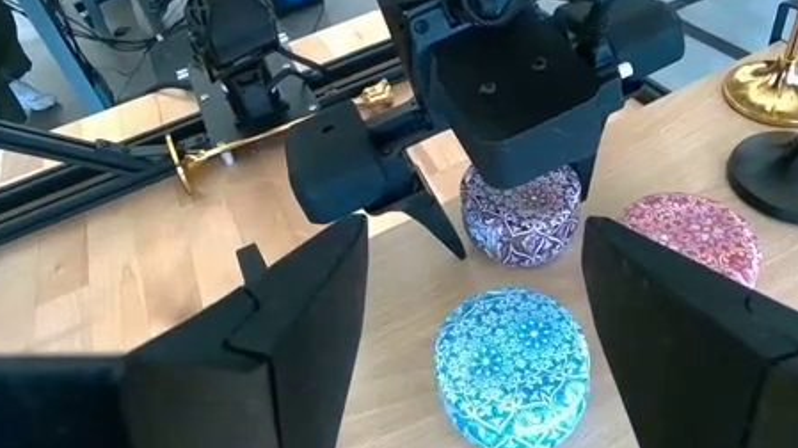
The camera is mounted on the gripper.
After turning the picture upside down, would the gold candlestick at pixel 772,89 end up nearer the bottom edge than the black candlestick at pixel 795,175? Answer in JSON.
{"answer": "yes"}

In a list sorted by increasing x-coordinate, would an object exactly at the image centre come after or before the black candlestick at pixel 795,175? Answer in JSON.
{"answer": "before"}

